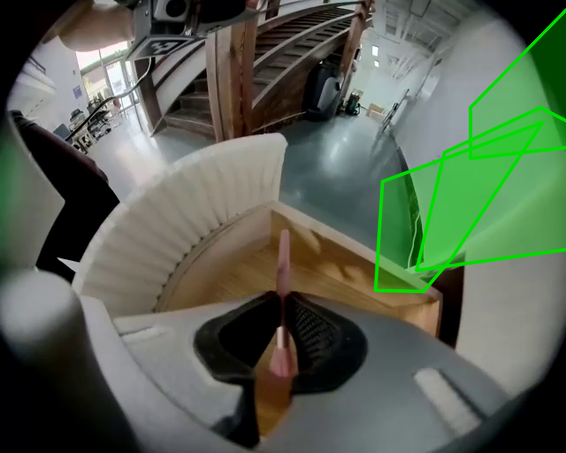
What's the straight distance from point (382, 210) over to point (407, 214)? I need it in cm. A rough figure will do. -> About 32 cm
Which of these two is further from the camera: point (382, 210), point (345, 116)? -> Point (345, 116)
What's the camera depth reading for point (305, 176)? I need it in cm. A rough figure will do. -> About 85 cm
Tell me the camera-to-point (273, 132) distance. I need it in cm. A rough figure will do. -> About 108 cm
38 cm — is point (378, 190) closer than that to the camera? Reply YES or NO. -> NO
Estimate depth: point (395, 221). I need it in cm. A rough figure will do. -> About 80 cm
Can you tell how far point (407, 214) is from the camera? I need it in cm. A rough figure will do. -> About 86 cm
